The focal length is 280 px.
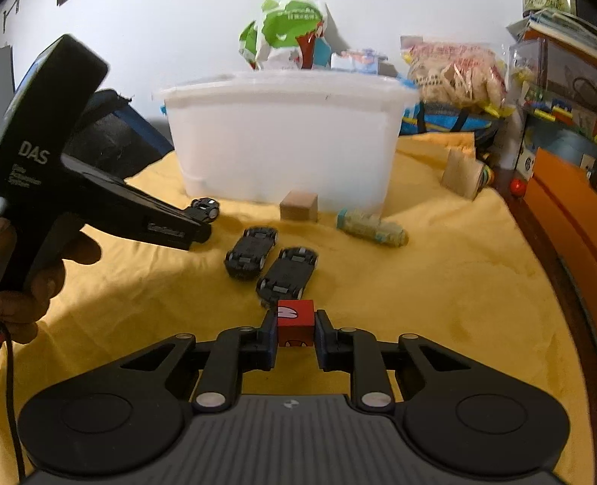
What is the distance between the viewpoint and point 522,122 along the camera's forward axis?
1.509 feet

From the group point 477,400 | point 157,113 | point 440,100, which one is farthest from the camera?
point 157,113

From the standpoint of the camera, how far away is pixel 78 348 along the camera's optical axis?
0.14m

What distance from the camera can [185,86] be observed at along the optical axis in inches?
9.19

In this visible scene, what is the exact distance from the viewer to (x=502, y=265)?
0.701 ft

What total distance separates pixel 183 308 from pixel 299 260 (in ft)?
0.31

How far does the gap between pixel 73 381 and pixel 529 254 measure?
0.36m

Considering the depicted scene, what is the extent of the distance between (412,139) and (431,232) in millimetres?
296

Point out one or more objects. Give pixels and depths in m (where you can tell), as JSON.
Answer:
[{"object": "pale toy train", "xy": [371, 228], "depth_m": 0.249}, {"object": "orange cabinet", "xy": [568, 209]}, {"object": "yellow cloth", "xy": [450, 281], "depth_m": 0.205}, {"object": "red cube", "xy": [295, 322], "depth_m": 0.122}, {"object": "wooden cube", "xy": [299, 206], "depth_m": 0.259}, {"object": "wooden block", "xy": [464, 173], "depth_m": 0.342}]

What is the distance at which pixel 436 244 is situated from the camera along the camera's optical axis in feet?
0.80

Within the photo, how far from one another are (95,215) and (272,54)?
0.58 m

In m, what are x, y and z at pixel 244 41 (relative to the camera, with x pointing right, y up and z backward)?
(-0.136, 0.511, -0.575)

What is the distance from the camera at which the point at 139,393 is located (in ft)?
0.17

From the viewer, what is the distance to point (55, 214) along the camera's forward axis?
9.7 cm

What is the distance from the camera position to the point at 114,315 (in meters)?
0.17

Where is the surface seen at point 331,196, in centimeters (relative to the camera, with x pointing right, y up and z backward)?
(3.4, 4.7, -28.3)

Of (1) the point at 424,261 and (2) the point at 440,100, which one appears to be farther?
(2) the point at 440,100

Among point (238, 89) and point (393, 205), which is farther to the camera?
point (393, 205)
